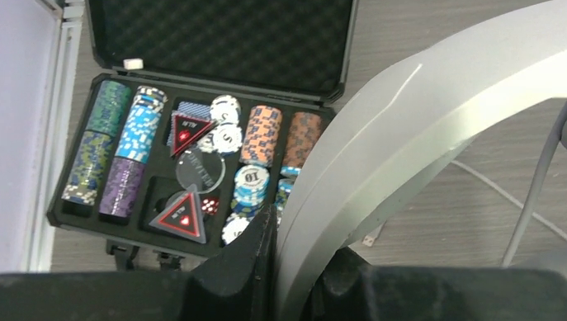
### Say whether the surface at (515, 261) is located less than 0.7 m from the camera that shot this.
Yes

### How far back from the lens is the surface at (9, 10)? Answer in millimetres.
The camera is 549 mm from the surface at (9, 10).

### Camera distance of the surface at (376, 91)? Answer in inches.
That's 3.5 in.

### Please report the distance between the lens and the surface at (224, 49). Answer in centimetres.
Estimated at 45.8 cm.

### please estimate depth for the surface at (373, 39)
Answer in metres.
0.512 m, roughly.

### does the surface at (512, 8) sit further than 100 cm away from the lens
No

